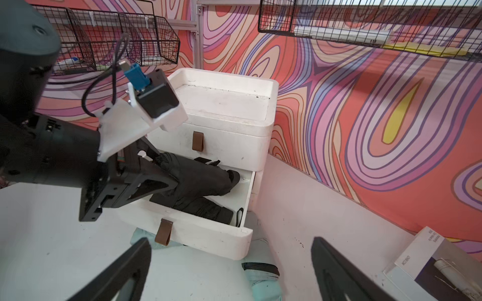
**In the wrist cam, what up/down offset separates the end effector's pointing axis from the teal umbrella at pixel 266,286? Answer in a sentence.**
Offset is 24.5cm down.

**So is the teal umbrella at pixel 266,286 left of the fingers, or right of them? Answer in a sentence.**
Pretty sure it's right.

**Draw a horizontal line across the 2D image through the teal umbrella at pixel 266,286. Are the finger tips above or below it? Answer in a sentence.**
The finger tips appear above the teal umbrella at pixel 266,286 in the 2D image.

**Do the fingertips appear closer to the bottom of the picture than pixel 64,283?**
No.

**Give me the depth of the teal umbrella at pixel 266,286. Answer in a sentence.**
It's about 29.6cm away.

